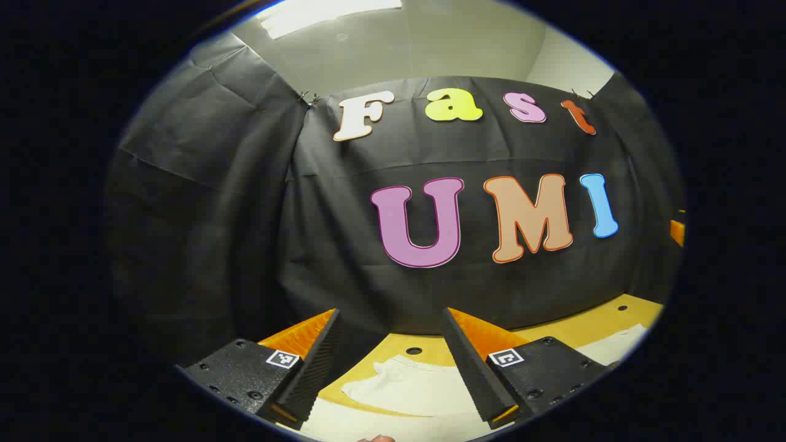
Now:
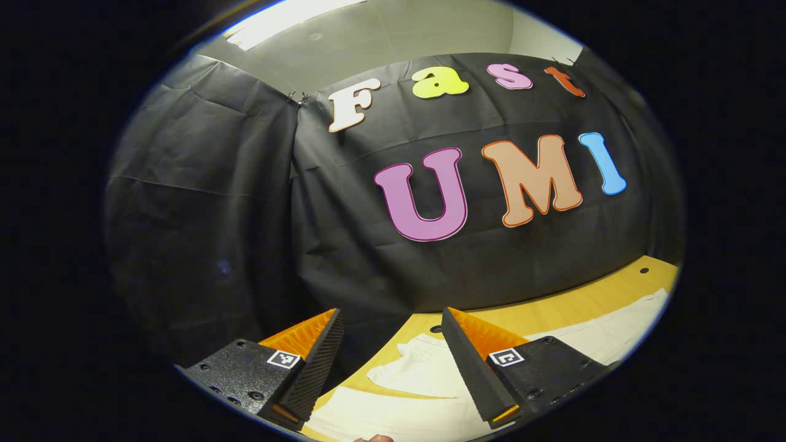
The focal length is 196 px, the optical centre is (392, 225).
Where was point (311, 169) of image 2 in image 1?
[307, 175]
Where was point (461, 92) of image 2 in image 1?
[473, 119]
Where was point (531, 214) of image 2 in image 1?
[521, 252]
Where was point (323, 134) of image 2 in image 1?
[327, 141]
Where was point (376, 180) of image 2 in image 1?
[372, 199]
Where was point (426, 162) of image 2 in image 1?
[426, 188]
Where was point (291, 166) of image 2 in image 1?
[288, 169]
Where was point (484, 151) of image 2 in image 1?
[486, 184]
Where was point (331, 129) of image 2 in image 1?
[336, 137]
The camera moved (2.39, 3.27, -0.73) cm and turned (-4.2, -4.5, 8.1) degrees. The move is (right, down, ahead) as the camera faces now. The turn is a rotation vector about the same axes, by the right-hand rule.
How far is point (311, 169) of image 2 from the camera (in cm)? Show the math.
Same point in image 1: (307, 175)
Lens distortion: too large to triangulate
Depth by eye ≈ 72.3 cm
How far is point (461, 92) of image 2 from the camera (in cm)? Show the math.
Same point in image 1: (473, 119)
Lens distortion: too large to triangulate
Depth by eye ≈ 54.1 cm
